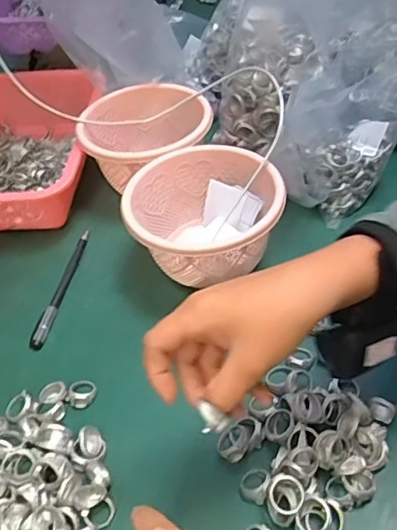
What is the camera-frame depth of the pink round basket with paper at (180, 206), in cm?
51.4
